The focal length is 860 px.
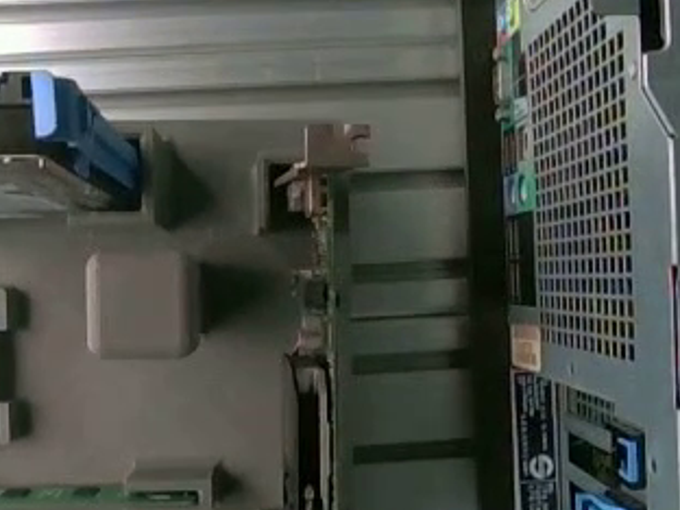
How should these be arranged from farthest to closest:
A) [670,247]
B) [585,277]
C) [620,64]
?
[585,277], [620,64], [670,247]

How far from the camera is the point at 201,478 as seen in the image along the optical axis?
1.122 feet

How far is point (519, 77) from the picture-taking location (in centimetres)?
33.6

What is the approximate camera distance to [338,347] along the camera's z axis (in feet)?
0.98

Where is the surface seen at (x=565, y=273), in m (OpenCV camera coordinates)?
(0.076, 0.007, 0.294)

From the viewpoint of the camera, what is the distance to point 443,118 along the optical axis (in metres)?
0.38

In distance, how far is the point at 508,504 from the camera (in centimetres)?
36.4

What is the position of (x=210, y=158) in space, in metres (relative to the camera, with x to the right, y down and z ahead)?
(-0.056, -0.041, 0.370)

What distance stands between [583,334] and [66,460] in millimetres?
221

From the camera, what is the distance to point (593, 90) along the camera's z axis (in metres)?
0.27

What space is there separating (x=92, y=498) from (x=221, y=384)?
0.07 meters

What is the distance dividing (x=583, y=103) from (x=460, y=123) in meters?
0.11

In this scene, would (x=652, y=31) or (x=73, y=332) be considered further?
(x=73, y=332)

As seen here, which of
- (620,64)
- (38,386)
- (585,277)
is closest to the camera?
(620,64)

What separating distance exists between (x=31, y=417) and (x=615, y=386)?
240 mm

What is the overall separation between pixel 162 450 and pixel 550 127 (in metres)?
0.21

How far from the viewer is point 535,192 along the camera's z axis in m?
0.32

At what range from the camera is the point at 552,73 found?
30.1cm

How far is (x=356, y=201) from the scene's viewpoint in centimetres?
37.8

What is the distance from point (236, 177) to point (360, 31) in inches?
3.31

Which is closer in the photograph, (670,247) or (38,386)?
(670,247)

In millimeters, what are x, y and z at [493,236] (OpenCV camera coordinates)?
(64, -7, 364)

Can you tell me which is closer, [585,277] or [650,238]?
[650,238]
